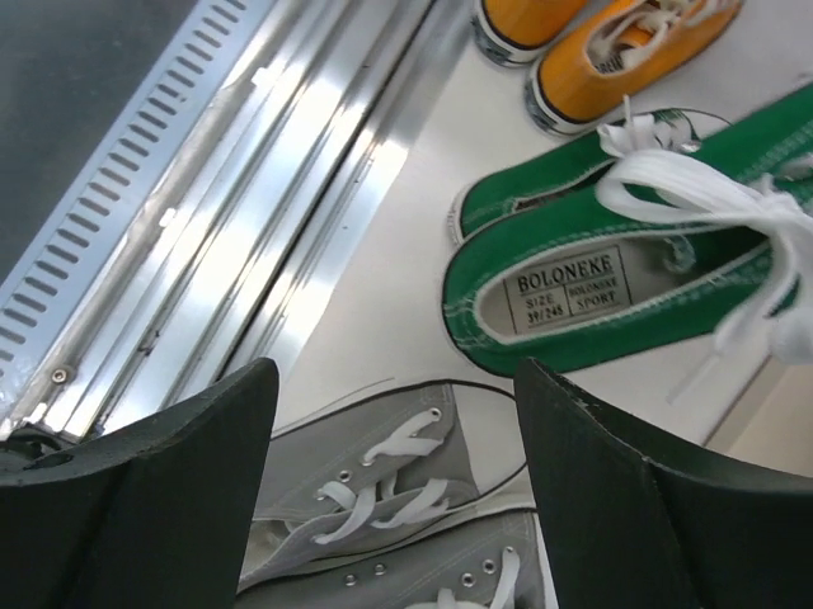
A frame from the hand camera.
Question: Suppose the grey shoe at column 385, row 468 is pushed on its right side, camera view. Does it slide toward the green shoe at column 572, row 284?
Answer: No

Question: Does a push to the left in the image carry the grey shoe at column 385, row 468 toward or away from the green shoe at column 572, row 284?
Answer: Away from

